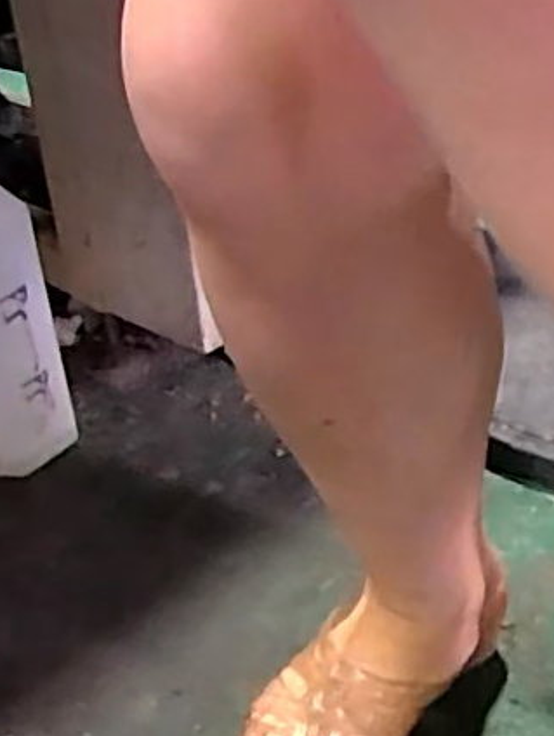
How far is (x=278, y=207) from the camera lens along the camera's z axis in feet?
1.086

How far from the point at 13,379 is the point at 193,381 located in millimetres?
222

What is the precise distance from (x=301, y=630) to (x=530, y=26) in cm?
57.6

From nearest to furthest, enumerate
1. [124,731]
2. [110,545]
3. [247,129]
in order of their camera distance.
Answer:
[247,129], [124,731], [110,545]

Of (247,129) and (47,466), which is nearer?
(247,129)

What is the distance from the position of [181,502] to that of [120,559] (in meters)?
0.080

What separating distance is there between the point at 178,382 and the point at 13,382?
22.0 centimetres

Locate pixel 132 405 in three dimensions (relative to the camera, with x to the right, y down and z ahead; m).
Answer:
(-0.144, 0.037, 0.976)

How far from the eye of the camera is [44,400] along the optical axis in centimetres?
85.9

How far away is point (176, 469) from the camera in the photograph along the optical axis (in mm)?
900

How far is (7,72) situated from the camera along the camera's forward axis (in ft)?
6.320

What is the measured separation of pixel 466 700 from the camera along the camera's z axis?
2.086ft

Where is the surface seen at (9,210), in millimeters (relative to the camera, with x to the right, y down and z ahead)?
(-216, -127, 786)

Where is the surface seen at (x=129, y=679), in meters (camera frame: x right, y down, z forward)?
(-0.102, 0.213, 0.675)

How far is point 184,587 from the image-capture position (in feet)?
2.506

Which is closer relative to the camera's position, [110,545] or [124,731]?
[124,731]

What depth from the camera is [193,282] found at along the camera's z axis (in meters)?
0.830

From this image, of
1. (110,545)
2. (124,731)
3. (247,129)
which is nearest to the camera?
(247,129)

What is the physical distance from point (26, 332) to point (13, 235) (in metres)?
0.082

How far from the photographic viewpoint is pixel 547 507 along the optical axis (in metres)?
0.794

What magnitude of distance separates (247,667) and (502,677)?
0.552 ft

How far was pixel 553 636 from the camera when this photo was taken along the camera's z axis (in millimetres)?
669
